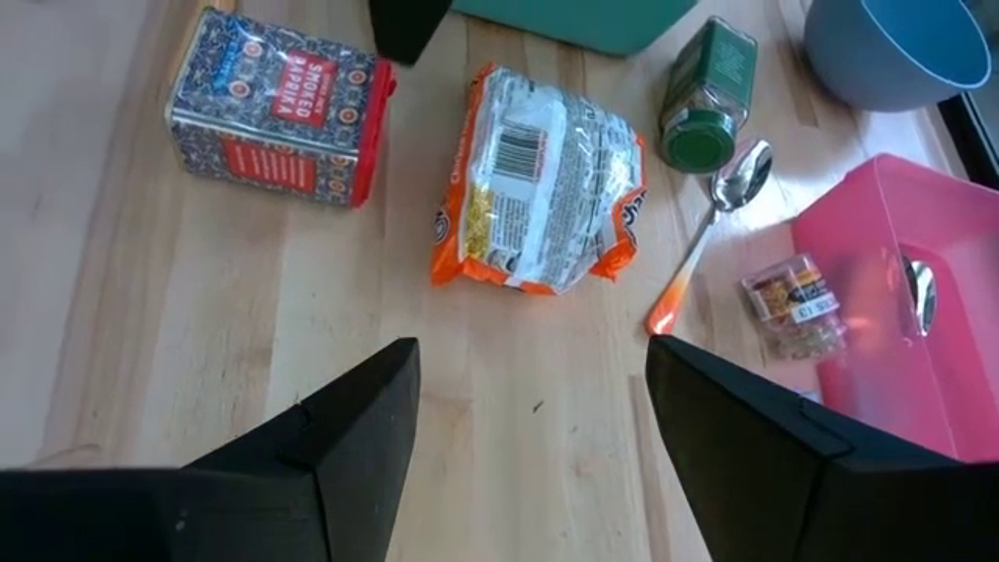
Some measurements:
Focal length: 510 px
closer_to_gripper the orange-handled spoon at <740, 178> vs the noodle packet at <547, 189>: the noodle packet
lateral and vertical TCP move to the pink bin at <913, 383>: right by 0.211 m; down by 0.091 m
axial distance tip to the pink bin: 0.135 m
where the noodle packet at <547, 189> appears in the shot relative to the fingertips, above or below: above
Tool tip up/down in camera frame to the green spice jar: up
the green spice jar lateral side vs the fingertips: right
